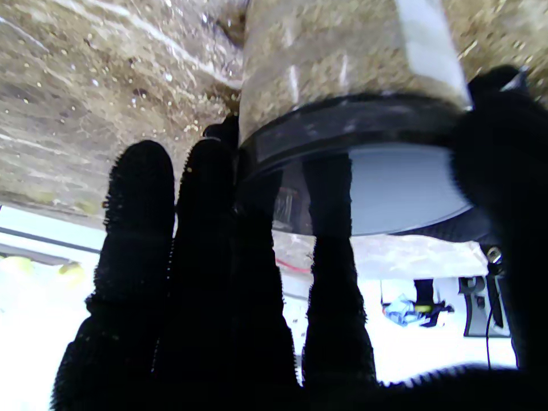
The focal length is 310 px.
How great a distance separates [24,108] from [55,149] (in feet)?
0.19

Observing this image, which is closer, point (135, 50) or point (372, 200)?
point (372, 200)

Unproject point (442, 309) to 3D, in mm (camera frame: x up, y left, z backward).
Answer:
(-723, -1176, -2215)

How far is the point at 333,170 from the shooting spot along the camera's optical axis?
92 millimetres

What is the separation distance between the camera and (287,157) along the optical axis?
8.9 cm

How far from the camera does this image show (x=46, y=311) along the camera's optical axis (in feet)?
1.59

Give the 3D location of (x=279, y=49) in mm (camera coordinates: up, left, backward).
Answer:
(51, -2, -102)

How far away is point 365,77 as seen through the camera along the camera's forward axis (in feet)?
0.28

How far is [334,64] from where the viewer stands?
3.56 inches

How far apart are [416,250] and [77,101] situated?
53.6 centimetres

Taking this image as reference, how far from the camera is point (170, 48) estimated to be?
0.531 ft

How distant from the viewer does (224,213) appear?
0.10 m

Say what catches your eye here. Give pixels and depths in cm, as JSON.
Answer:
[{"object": "grain jar", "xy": [331, 62], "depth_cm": 9.1}]

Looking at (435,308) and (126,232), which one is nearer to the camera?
(126,232)

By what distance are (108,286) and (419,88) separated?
0.10 m

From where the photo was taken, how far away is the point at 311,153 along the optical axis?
86 mm

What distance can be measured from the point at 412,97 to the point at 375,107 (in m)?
0.01

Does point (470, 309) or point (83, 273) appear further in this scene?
point (470, 309)
